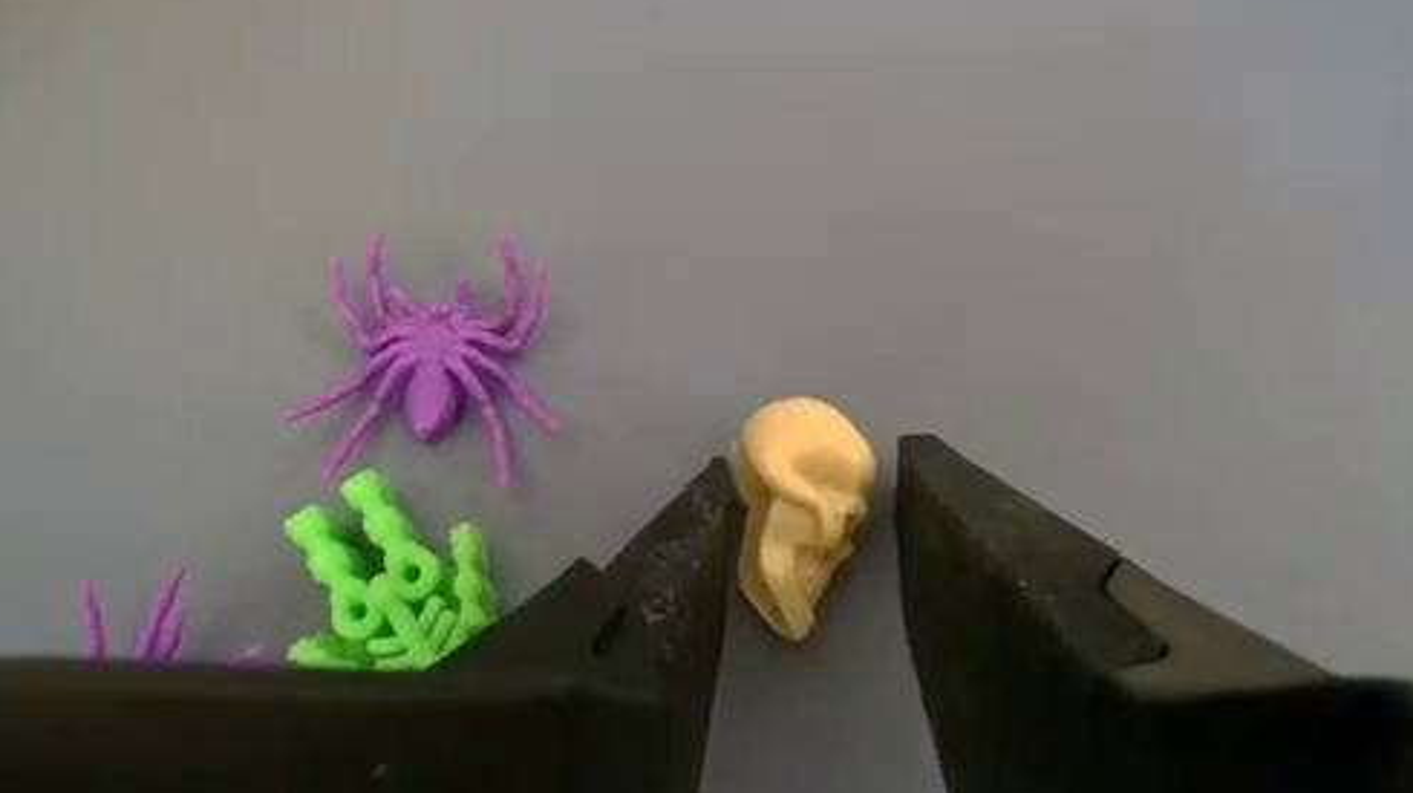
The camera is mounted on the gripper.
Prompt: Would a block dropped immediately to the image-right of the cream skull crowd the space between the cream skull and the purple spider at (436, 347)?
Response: No.

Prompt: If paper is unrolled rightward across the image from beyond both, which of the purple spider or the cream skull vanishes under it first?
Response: The purple spider.

